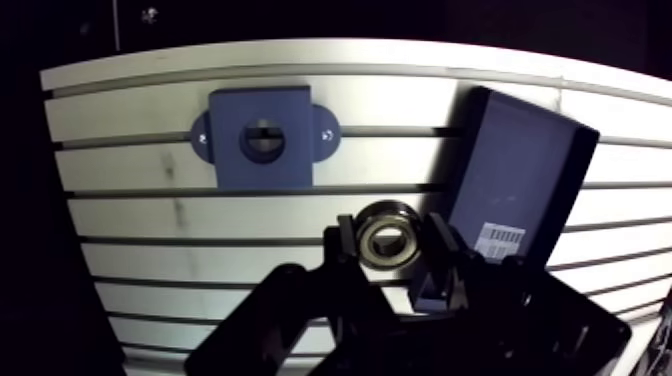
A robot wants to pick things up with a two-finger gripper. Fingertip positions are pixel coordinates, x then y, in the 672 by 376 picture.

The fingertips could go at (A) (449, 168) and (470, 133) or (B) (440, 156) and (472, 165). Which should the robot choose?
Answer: B

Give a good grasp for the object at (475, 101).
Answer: [[442, 129], [485, 142]]

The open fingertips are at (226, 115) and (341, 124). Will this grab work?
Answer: No

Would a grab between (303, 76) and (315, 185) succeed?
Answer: Yes

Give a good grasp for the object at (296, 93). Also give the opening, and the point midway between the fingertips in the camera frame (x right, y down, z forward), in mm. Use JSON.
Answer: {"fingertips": [[209, 136], [322, 132]], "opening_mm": 90, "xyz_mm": [-44, -45, 295]}

